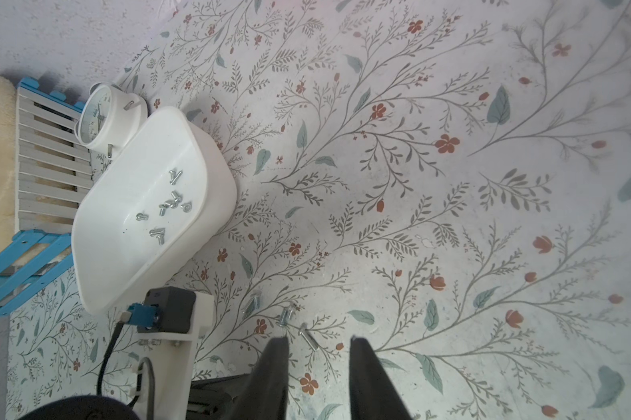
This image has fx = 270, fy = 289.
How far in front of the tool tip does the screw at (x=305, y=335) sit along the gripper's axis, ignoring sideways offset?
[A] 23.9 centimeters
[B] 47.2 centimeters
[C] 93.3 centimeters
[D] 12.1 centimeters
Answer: [D]
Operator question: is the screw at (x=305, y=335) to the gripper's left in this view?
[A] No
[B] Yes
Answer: [B]
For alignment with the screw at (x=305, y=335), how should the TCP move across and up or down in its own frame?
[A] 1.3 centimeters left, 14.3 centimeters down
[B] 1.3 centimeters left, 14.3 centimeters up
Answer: [A]
